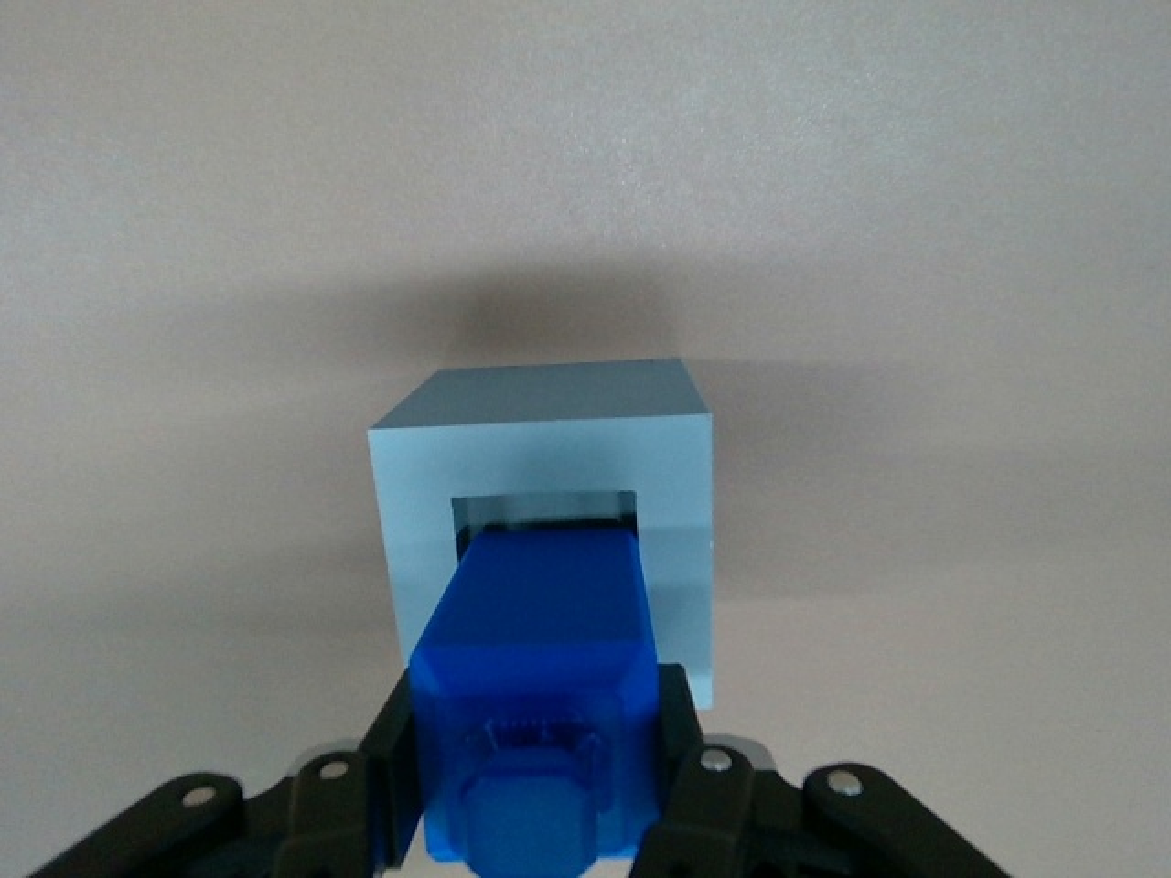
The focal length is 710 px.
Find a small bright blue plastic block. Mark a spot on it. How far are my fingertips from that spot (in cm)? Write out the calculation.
Where the fingertips would meet: pixel (549, 682), depth ≈ 15.5 cm
Small bright blue plastic block: pixel (535, 663), depth ≈ 12.7 cm
Ahead = object depth − fingertip depth = 12.7 − 15.5 = -2.8 cm
Right of the fingertips ≈ -0.1 cm
Down from the fingertips ≈ -1.3 cm
Straight-line distance = √(ahead² + right² + down²) = √((-2.8)² + (-0.1)² + (-1.3)²) = 3.1 cm
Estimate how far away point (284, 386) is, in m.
0.26
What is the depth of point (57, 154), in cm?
24.1
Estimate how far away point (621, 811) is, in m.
0.13
